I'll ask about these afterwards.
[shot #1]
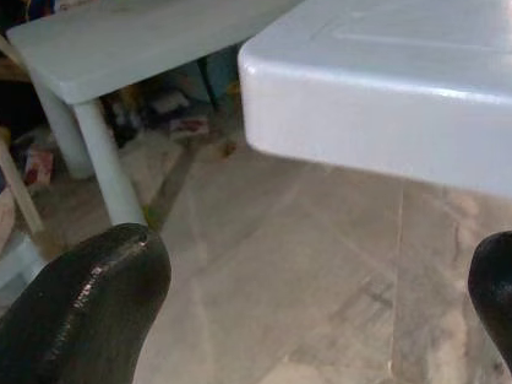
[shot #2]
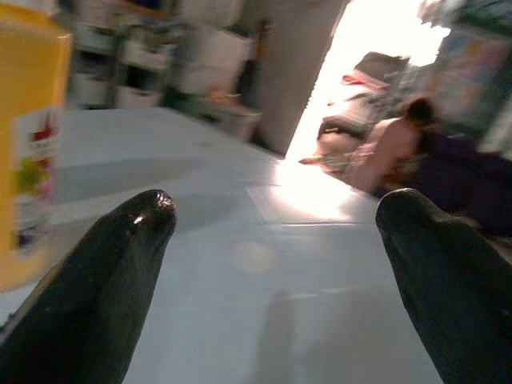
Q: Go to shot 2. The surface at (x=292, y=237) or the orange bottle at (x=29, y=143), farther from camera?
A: Farther: the surface at (x=292, y=237)
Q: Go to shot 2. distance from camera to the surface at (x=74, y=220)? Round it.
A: Estimated at 27 cm.
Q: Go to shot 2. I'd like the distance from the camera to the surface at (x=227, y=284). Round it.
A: I'd estimate 25 cm.
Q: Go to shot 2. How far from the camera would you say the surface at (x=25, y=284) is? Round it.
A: I'd say 20 cm.
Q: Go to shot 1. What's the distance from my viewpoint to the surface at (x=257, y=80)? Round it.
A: Maybe 20 cm.
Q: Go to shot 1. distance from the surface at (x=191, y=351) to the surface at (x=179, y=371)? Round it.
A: Roughly 5 cm.
